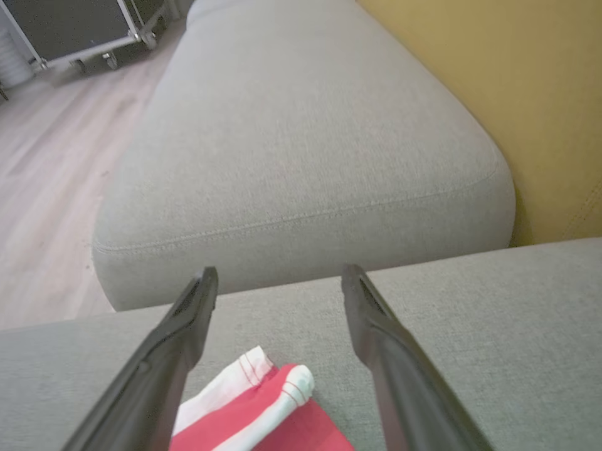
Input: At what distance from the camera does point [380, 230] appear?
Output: 35.8 cm
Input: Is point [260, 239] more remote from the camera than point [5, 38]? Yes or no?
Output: no
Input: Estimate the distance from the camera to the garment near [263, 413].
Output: 14.5 cm
